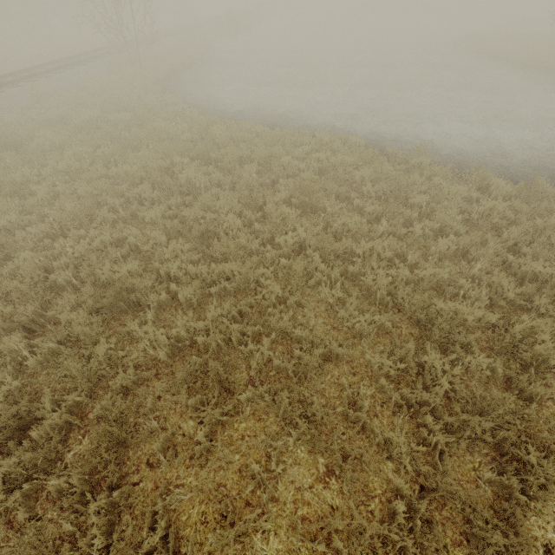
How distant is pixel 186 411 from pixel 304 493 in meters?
1.76

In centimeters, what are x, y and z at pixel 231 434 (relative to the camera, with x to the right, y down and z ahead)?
(-59, 200, 352)

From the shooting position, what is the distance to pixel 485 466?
3236 millimetres

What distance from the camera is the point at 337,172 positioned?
7.20m

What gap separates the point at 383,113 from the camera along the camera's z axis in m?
12.1

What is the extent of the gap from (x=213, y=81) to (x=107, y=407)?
18.8 m

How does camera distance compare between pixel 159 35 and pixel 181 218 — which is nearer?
pixel 181 218

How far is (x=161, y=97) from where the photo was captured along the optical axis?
13102mm

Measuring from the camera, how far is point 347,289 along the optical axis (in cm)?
507

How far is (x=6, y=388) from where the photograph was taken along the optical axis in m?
3.52

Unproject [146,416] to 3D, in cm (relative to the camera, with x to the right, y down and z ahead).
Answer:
(-175, 185, 369)

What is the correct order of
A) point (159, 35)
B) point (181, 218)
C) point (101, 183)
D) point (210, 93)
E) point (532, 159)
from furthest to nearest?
point (159, 35) → point (210, 93) → point (532, 159) → point (101, 183) → point (181, 218)

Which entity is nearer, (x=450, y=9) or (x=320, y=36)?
(x=320, y=36)

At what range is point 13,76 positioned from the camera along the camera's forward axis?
48.6 feet

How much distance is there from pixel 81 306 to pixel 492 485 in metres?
6.43

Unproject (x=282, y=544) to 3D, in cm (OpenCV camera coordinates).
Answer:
(5, 272, 283)

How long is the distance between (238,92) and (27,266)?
46.4 feet

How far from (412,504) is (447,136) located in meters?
11.5

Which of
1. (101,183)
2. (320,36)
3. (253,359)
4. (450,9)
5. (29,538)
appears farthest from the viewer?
(450,9)

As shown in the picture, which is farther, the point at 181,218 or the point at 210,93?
the point at 210,93

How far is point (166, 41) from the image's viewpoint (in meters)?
23.5

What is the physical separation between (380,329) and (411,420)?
1.36 meters

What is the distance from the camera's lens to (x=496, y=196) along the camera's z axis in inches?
264
